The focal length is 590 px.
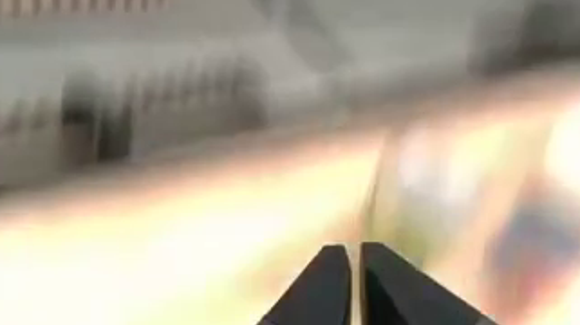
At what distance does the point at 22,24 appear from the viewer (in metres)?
1.831

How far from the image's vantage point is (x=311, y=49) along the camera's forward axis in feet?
6.970

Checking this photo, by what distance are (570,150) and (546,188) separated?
61 millimetres

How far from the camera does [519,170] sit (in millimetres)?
545

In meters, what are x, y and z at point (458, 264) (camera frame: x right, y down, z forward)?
(0.128, 0.078, 0.444)

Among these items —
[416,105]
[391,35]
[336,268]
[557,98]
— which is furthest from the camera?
[391,35]

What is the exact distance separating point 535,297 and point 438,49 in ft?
6.647

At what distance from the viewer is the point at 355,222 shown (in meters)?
0.446

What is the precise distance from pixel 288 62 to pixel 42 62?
30.96 inches

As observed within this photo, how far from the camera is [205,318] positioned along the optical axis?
35.9 centimetres

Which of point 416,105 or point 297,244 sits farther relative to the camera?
point 416,105

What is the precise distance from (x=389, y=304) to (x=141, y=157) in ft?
1.222

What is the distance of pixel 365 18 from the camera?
2.378 meters

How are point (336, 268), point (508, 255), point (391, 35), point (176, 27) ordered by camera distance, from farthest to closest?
point (391, 35) > point (176, 27) > point (508, 255) > point (336, 268)

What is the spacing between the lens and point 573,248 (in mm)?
482

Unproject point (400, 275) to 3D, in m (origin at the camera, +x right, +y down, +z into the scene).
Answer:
(0.017, 0.017, 0.089)

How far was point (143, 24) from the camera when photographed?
6.492ft

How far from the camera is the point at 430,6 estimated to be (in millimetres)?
2599

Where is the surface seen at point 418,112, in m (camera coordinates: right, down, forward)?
(0.124, -0.048, 0.564)

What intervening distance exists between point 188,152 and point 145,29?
1628 mm
